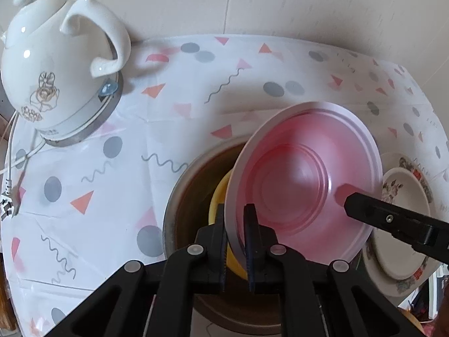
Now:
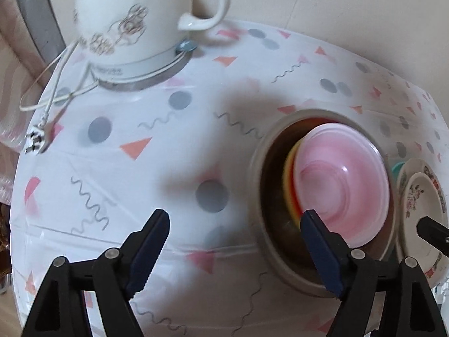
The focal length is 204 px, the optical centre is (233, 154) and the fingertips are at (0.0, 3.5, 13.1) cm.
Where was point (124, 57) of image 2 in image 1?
[53, 119]
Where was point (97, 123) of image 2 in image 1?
[49, 183]
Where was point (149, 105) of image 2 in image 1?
[87, 157]
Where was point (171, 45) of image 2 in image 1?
[91, 95]
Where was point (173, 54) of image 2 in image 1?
[98, 101]
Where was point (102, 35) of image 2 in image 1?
[27, 107]
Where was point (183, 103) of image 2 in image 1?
[115, 149]
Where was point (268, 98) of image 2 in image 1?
[202, 122]
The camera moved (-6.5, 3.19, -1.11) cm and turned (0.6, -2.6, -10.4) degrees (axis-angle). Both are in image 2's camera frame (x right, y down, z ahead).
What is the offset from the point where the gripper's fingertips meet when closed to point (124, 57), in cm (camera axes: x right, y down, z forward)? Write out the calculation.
Same point in image 1: (53, 119)
Lens distortion: too large to triangulate
Estimated depth ≈ 17.3 cm
Right of the camera ≈ -11.4 cm
Down from the camera ≈ -10.3 cm
From the fingertips = (right, down, depth) − fingertips = (-11.4, -10.3, 17.3) − (0.0, 3.5, 13.1) = (-11.4, -13.8, 4.2) cm
Between the fingers? no
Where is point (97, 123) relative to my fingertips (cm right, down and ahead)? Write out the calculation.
Same point in image 1: (49, 183)
Lens distortion: too large to triangulate
Estimated depth ≈ 19.3 cm
Right of the camera ≈ -15.6 cm
Down from the camera ≈ -3.6 cm
From the fingertips = (right, down, depth) − fingertips = (-15.6, -3.6, 19.3) − (0.0, 3.5, 13.1) = (-15.6, -7.1, 6.2) cm
Between the fingers? no
